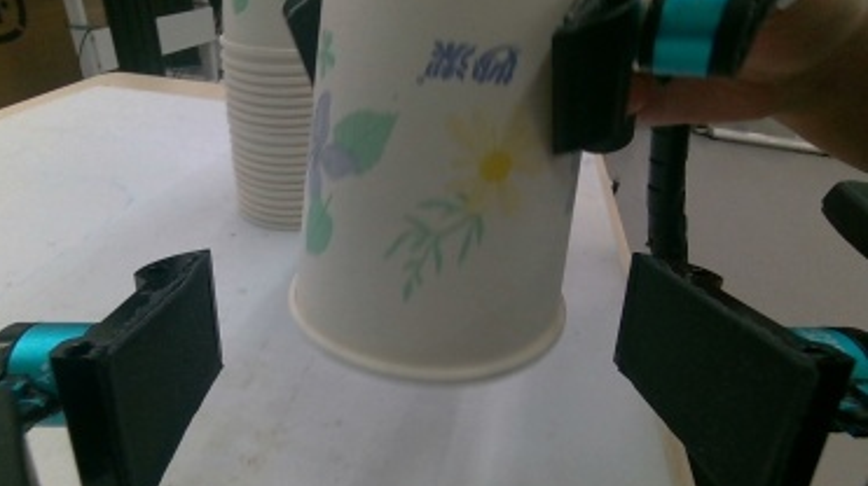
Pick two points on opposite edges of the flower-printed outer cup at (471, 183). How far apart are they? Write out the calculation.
True size ~ 5.0 cm
Endpoints: (310, 169), (571, 193)
Size in the image = sqrt((571 - 310)**2 + (193 - 169)**2) = 262 px
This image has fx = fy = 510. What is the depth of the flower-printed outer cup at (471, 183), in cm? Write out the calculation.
Distance = focal length * true size / size in the image = 510 * 5.0 / 262 = 9.7 cm
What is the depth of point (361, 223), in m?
0.09
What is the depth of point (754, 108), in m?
0.19
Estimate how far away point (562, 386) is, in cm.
21.5
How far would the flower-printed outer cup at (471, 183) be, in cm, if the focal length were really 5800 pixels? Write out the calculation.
Distance = focal length * true size / size in the image = 5800 * 5.0 / 262 = 110.7 cm
